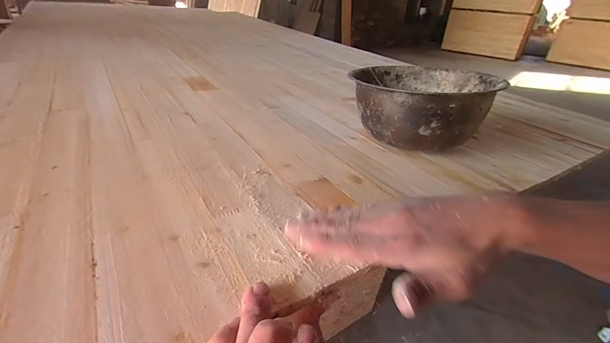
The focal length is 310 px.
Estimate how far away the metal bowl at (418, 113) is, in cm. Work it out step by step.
Edge pixels: (348, 72), (506, 89)
True size ≈ 26.5 cm
Apparent size = √((506 - 348)² + (89 - 72)²) = 159 px
Depth = focal length × true size / apparent size = 310 × 26.5 / 159 = 51.7 cm
